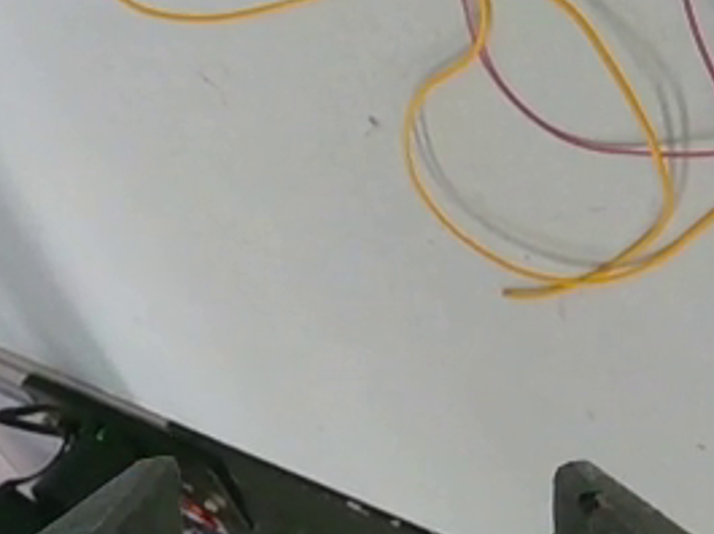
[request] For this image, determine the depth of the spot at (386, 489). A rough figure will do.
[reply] Approximately 20 inches.
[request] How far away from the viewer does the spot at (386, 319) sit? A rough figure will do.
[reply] Approximately 15 inches.
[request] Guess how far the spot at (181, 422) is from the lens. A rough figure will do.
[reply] Approximately 24 inches.
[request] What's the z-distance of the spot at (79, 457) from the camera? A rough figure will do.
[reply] Approximately 26 inches.
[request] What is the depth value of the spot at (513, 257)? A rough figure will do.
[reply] Approximately 13 inches.
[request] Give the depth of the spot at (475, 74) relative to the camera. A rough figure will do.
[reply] Approximately 11 inches.
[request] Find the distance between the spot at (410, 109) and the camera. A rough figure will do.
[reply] Approximately 12 inches.
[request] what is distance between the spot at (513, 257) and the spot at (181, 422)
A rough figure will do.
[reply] Approximately 13 inches.
